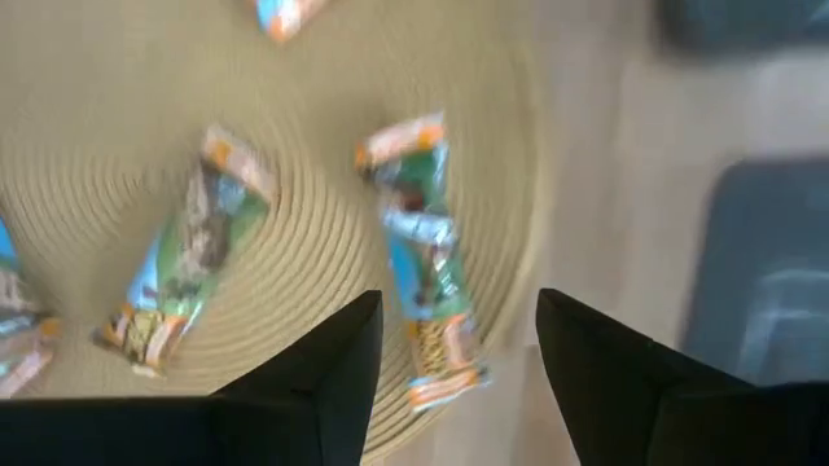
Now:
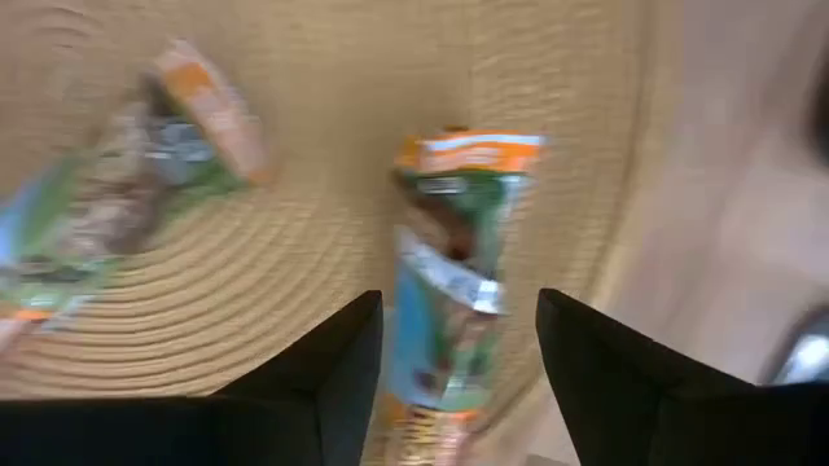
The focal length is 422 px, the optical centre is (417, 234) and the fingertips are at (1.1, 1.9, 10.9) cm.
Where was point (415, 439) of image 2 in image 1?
[427, 344]
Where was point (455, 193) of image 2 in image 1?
[402, 171]
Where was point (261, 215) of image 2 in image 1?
[289, 220]
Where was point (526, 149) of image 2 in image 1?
[436, 129]
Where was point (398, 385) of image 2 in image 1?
[406, 310]
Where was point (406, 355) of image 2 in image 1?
[404, 287]
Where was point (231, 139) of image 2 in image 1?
[254, 178]
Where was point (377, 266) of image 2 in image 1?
[372, 237]
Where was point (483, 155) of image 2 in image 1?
[409, 143]
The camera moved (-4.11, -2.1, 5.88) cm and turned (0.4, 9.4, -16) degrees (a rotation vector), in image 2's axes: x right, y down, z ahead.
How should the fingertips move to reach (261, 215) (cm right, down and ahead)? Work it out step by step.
Same point in image 1: (289, 220)
Lens distortion: small
With the camera's turn undone = (289, 220) rotated by (-0.4, -9.4, 16) degrees = (219, 175)
Disparity in x = 219 - 261 = -42 px
Pixels from centre = 219 - 417 = -198 px
Depth = (focal length * move right - pixels from centre * move ahead) / disparity = (422 * (-4.11) - (-198) * 5.88) / (-42) = (-1734.42 - (-1164.24)) / (-42) = -570.18 / (-42) = 13.6 cm
Right of the camera = (x - centre x) * depth / focal length = (261 - 417) * 13.6 / 422 = -5.0 cm
Down from the camera = (y - centre y) * depth / focal length = (215 - 234) * 13.6 / 422 = -0.6 cm
From the fingertips = (right, down, depth) - fingertips = (-5.0, -0.6, 13.6) - (1.1, 1.9, 10.9) = (-6.1, -2.5, 2.7) cm
Between the fingers? no
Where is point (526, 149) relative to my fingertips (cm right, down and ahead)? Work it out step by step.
Same point in image 1: (436, 129)
Lens distortion: small
With the camera's turn undone = (436, 129) rotated by (-0.4, -9.4, 16) degrees = (395, 132)
Disparity in x = 395 - 526 = -131 px
Pixels from centre = 395 - 417 = -22 px
Depth = (focal length * move right - pixels from centre * move ahead) / disparity = (422 * (-4.11) - (-22) * 5.88) / (-131) = (-1734.42 - (-129.36)) / (-131) = -1605.06 / (-131) = 12.3 cm
Right of the camera = (x - centre x) * depth / focal length = (526 - 417) * 12.3 / 422 = 3.2 cm
Down from the camera = (y - centre y) * depth / focal length = (149 - 234) * 12.3 / 422 = -2.5 cm
From the fingertips = (right, down, depth) - fingertips = (3.2, -2.5, 12.3) - (1.1, 1.9, 10.9) = (2.1, -4.4, 1.4) cm
Between the fingers? no
